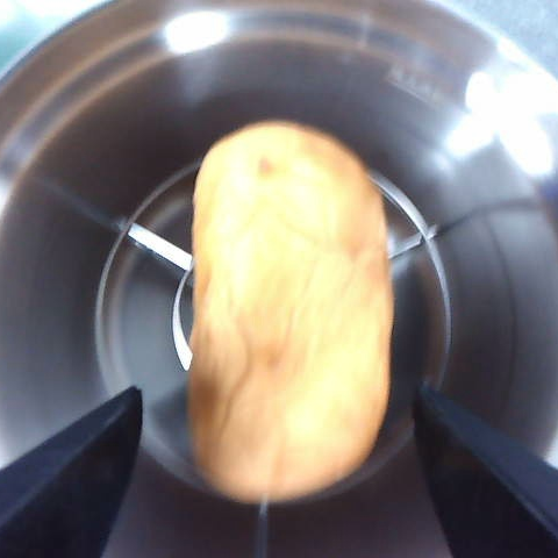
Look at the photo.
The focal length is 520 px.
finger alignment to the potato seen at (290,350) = right by 2 mm; up by 18 mm
